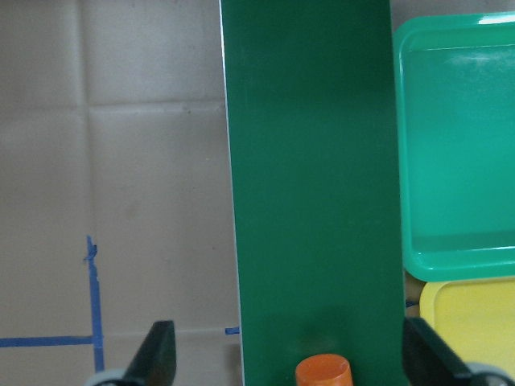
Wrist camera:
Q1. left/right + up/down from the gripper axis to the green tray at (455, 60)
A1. Right: 19.5 centimeters; up: 17.7 centimeters.

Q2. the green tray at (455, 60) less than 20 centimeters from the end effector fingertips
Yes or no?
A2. No.

